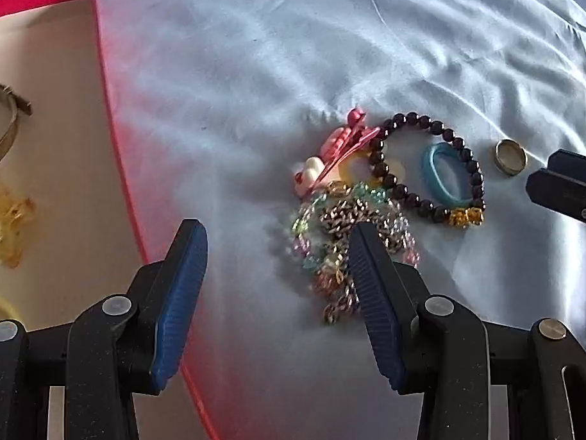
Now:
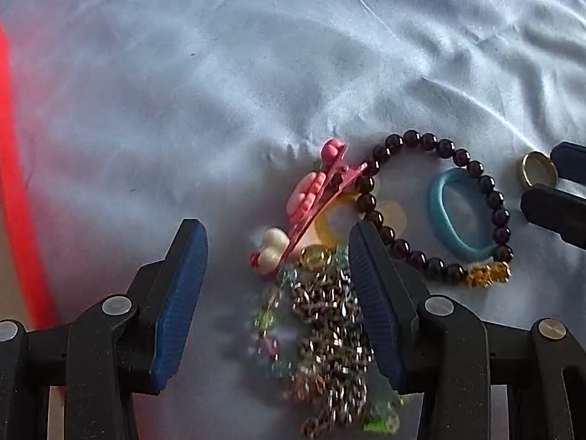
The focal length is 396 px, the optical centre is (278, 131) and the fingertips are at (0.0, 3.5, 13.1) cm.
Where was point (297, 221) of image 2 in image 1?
[329, 157]
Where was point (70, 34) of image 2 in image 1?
[153, 12]
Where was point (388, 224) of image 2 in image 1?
[393, 173]
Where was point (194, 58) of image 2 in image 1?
[256, 43]
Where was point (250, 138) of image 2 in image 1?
[295, 102]
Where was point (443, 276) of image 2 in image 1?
[432, 215]
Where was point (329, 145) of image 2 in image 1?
[354, 112]
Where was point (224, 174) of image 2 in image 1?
[275, 124]
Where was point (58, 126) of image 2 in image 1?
[142, 77]
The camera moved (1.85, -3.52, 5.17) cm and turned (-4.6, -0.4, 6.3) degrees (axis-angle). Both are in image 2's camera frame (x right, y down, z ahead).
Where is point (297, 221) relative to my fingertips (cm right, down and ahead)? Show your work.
In image 1: (329, 157)
Lens distortion: small
Without the rotation = (329, 157) rotated by (4.6, 0.4, -6.3) degrees = (333, 119)
Parallax in y = 119 - 221 = -102 px
Pixels from centre = 119 - 131 = -12 px
Depth = (focal length · move down - pixels from centre · move ahead) / parallax = (396 · (-3.52) - (-12) · 5.17) / (-102) = (-1393.92 - (-62.04)) / (-102) = -1331.88 / (-102) = 13.1 cm
Right of the camera = (x - centre x) · depth / focal length = (297 - 278) · 13.1 / 396 = 0.6 cm
Down from the camera = (y - centre y) · depth / focal length = (221 - 131) · 13.1 / 396 = 3.0 cm
Offset = (right, down, depth) - fingertips = (0.6, 3.0, 13.1) - (0.0, 3.5, 13.1) = (0.6, -0.5, 0.0) cm
Would the fingertips close on that exact spot? yes
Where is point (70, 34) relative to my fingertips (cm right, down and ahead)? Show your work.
In image 1: (153, 12)
Lens distortion: too large to triangulate
Depth by eye ≈ 16.9 cm
Right of the camera ≈ -10.1 cm
Down from the camera ≈ -4.7 cm
Offset = (right, down, depth) - fingertips = (-10.1, -4.7, 16.9) - (0.0, 3.5, 13.1) = (-10.1, -8.2, 3.8) cm
Would the fingertips close on that exact spot? no
